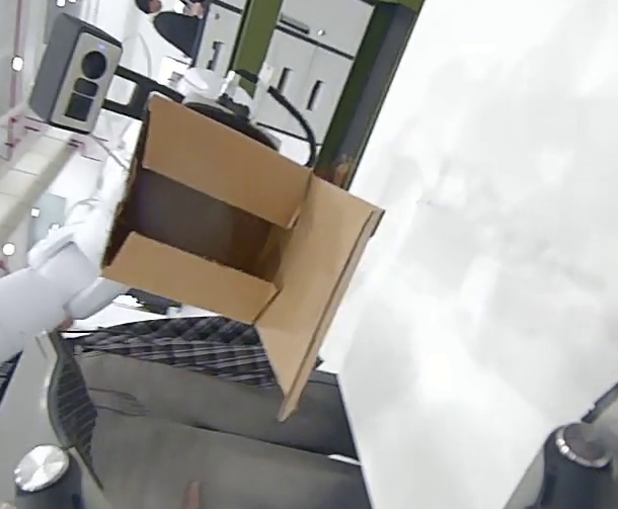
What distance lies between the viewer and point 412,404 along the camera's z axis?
17.19 inches

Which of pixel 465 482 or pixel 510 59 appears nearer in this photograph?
pixel 465 482

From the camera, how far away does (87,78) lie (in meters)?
0.330

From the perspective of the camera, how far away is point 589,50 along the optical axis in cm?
32.0

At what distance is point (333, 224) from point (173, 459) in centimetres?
69.4

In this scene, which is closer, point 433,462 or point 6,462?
point 6,462

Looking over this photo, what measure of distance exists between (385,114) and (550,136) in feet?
1.077

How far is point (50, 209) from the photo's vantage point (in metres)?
5.661

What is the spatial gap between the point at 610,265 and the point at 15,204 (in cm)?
634.6

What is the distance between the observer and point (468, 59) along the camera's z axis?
0.468m

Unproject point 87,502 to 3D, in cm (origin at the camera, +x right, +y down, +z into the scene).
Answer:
(-3.6, 3.9, 7.6)

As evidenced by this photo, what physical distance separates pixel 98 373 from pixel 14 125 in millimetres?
6304

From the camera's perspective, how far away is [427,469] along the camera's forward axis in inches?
15.44

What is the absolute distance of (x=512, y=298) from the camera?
1.121 feet

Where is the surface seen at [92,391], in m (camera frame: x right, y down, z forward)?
(-0.346, 0.213, 0.766)

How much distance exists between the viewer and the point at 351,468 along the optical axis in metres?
0.876

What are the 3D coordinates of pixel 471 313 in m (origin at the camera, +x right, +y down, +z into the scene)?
(0.129, 0.045, 0.382)

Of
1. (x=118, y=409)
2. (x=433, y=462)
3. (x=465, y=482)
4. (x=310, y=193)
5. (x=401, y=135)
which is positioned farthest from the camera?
(x=118, y=409)

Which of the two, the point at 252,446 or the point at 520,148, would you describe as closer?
the point at 520,148

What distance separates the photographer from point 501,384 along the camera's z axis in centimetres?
33.2

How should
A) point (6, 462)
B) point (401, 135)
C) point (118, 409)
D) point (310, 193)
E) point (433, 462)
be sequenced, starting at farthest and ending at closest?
point (118, 409) → point (401, 135) → point (433, 462) → point (310, 193) → point (6, 462)

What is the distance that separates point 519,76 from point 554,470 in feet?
1.262

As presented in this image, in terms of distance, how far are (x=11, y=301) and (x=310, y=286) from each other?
0.519 meters
